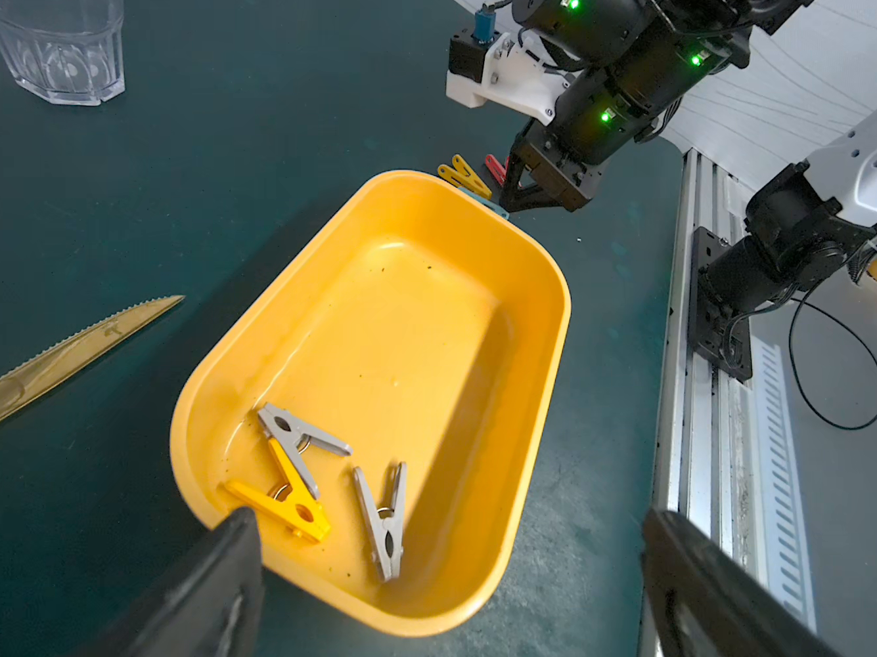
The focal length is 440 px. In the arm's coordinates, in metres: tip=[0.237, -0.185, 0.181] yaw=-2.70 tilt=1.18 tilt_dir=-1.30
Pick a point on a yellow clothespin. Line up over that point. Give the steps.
Yellow clothespin: pixel (301, 512)
Going straight down, the gripper lands at: (361, 593)
Offset right in the image ≈ -0.024 m
Offset up in the image ≈ 0.038 m
Image right, in the arm's axes = (cos(yaw), sin(yaw)) = (cos(-2.70), sin(-2.70)) = (-0.904, -0.427)
Image up, in the arm's axes = (-sin(yaw), cos(yaw)) = (0.427, -0.904)
Move = offset right · image right + offset up · image up = -0.024 · (-0.904, -0.427) + 0.038 · (0.427, -0.904) = (0.038, -0.024) m
Target = tip + move = (0.237, -0.185) + (0.038, -0.024) = (0.275, -0.209) m
Length of the move = √(0.038² + (-0.024)²) = 0.045 m
Already lined up (within 0.02 m)? 0.045 ≥ 0.02, so no
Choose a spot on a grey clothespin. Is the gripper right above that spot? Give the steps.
Grey clothespin: pixel (292, 430)
Going straight down, the gripper lands at: (361, 593)
Offset right in the image ≈ -0.038 m
Offset up in the image ≈ 0.074 m
Image right, in the arm's axes = (cos(yaw), sin(yaw)) = (cos(-2.70), sin(-2.70)) = (-0.904, -0.427)
Image up, in the arm's axes = (-sin(yaw), cos(yaw)) = (0.427, -0.904)
Move = offset right · image right + offset up · image up = -0.038 · (-0.904, -0.427) + 0.074 · (0.427, -0.904) = (0.066, -0.051) m
Target = tip + move = (0.237, -0.185) + (0.066, -0.051) = (0.303, -0.236) m
Length of the move = √(0.066² + (-0.051)²) = 0.083 m
Lined up (within 0.02 m)? 0.083 ≥ 0.02, so no
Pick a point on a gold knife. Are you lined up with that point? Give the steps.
Gold knife: pixel (7, 394)
Going straight down, the gripper lands at: (361, 593)
Offset right in the image ≈ -0.168 m
Offset up in the image ≈ 0.075 m
Image right, in the arm's axes = (cos(yaw), sin(yaw)) = (cos(-2.70), sin(-2.70)) = (-0.904, -0.427)
Image up, in the arm's axes = (-sin(yaw), cos(yaw)) = (0.427, -0.904)
Move = offset right · image right + offset up · image up = -0.168 · (-0.904, -0.427) + 0.075 · (0.427, -0.904) = (0.184, 0.004) m
Target = tip + move = (0.237, -0.185) + (0.184, 0.004) = (0.421, -0.181) m
Length of the move = √(0.184² + 0.004²) = 0.184 m
Lined up (within 0.02 m)? 0.184 ≥ 0.02, so no
